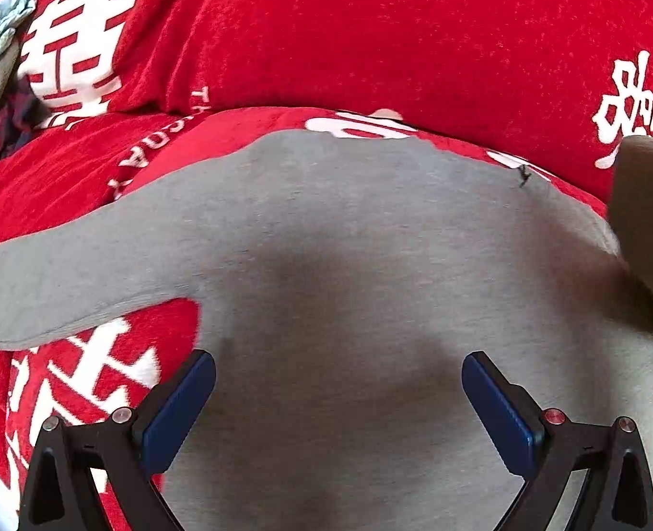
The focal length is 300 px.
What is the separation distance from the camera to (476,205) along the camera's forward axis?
219mm

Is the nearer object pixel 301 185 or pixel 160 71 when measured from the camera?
pixel 301 185

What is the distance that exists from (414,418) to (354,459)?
0.113 feet

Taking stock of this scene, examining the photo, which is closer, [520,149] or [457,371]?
[457,371]

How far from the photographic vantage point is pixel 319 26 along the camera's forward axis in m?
0.230

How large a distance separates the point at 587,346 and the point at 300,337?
19.9 centimetres

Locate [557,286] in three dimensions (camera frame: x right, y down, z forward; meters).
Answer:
(0.174, 0.016, 0.174)

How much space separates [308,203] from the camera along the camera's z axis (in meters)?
0.196

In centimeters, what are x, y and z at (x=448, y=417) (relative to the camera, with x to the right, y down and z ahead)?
(5.8, 7.3, 12.0)

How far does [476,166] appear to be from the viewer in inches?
10.35

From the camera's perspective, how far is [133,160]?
26.0 centimetres

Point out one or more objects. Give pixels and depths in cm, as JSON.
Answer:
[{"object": "grey garment", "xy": [334, 252], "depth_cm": 17.4}, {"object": "red sofa cover", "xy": [382, 26], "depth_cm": 21.9}]

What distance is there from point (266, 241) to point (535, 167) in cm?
36.9

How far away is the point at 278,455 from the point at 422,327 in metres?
0.097

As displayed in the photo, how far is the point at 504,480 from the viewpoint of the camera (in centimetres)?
9.9

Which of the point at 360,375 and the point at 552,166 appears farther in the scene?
the point at 552,166

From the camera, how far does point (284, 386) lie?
0.126 metres

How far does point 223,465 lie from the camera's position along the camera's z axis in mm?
102
